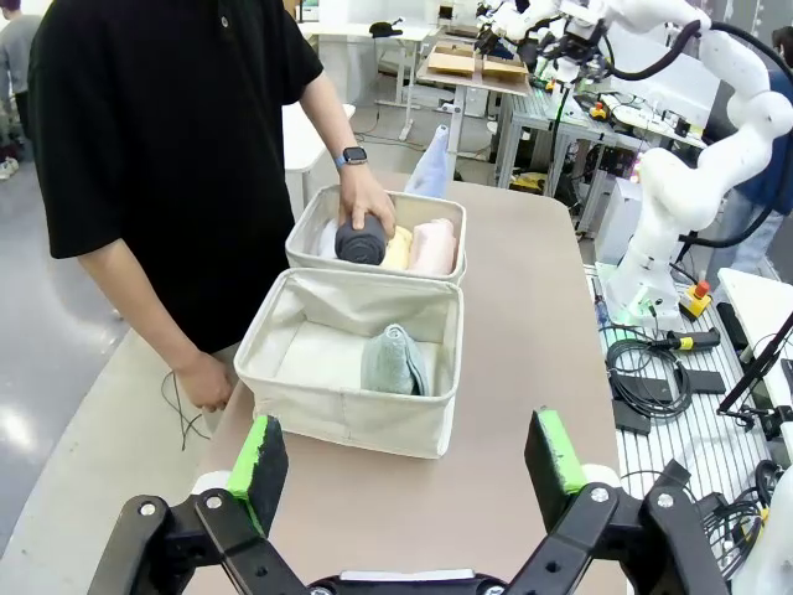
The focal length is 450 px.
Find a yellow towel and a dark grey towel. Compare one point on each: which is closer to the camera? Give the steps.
Yellow towel: pixel (398, 251), depth ≈ 79.4 cm
Dark grey towel: pixel (362, 247), depth ≈ 71.5 cm
Compare the depths: 71.5 < 79.4
Closer: dark grey towel
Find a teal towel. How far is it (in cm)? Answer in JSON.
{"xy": [392, 366], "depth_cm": 51.2}
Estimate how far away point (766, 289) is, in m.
1.05
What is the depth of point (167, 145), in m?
0.51
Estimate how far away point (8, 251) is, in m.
2.20
